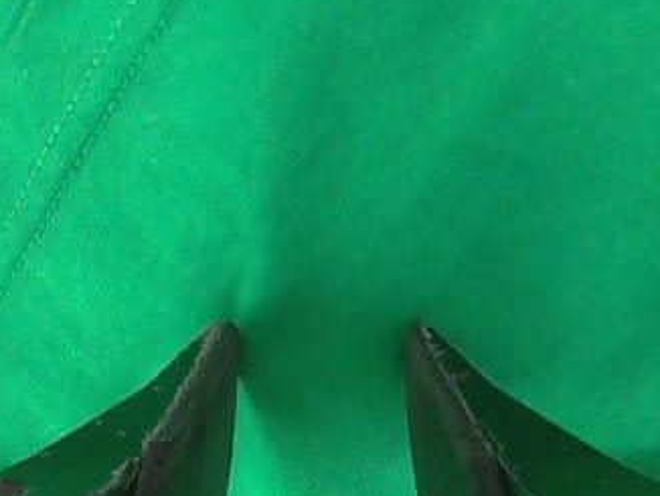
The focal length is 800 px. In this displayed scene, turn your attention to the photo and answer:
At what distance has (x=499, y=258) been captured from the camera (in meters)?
0.148

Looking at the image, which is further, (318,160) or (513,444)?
(318,160)

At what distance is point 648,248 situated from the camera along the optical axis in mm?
145

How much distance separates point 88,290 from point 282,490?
56 mm

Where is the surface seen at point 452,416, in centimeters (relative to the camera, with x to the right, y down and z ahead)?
(1.5, 2.1, 9.9)

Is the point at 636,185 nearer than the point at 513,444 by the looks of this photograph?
No

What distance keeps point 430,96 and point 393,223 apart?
2.4cm

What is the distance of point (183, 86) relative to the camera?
0.145 metres

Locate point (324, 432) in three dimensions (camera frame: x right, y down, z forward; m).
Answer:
(-0.001, 0.037, 0.160)

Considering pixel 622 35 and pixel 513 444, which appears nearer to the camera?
pixel 513 444

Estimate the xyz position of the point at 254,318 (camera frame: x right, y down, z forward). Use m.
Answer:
(-0.015, 0.014, 0.154)

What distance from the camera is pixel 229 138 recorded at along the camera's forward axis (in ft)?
0.480

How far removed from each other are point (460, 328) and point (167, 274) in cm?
5.7

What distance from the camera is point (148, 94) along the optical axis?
0.477 ft

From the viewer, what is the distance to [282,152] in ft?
0.478

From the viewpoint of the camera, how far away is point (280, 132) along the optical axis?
0.475 feet

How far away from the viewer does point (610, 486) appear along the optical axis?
0.074 m

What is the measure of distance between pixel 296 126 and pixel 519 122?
0.040 meters

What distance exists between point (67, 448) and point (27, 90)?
8.1 cm

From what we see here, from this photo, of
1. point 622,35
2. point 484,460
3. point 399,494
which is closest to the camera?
point 484,460

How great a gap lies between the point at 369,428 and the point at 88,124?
0.263 feet

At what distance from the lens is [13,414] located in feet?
0.518

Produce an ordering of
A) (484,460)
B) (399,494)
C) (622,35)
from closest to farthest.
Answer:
(484,460), (622,35), (399,494)
